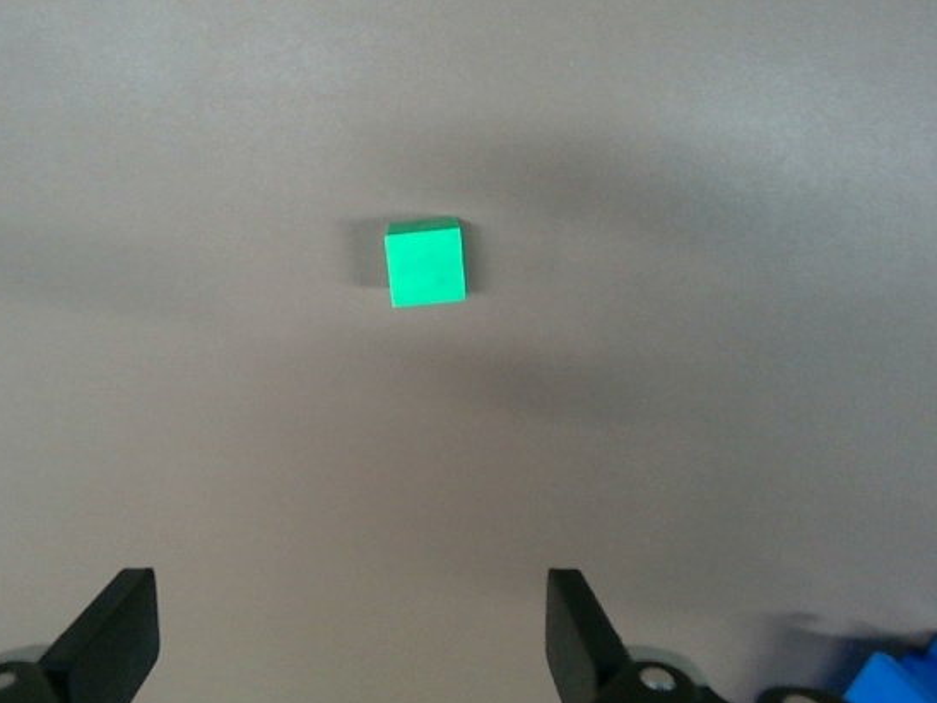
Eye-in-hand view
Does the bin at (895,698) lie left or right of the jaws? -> Right
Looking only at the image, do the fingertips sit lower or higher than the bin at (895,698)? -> Higher
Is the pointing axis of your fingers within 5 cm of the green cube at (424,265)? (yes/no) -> No
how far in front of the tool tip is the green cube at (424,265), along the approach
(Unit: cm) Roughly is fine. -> 15 cm
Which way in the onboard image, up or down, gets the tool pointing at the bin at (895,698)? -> Down
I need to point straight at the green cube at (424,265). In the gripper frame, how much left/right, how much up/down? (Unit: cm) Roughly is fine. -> Right: 2 cm, then up: 9 cm
